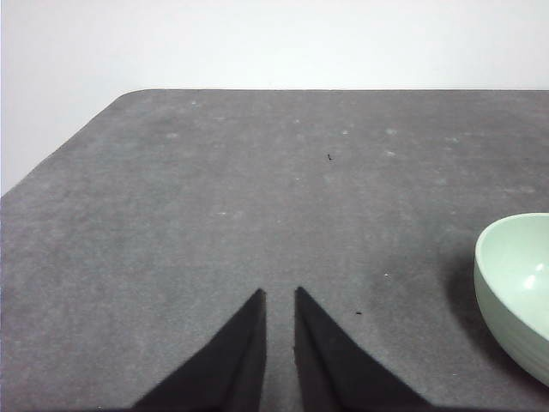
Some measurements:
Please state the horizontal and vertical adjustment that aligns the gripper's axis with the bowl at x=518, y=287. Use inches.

Shift 6.3 inches to the right and 2.9 inches down.

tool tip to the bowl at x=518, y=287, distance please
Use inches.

The gap is 8.5 inches.

